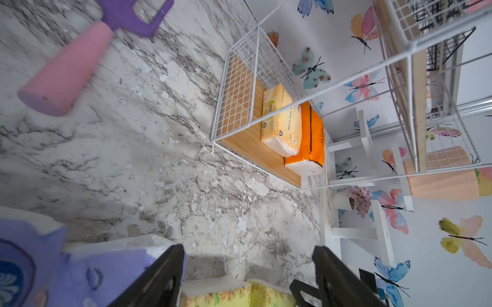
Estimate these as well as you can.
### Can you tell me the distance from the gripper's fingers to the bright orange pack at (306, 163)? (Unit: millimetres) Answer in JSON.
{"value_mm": 328}

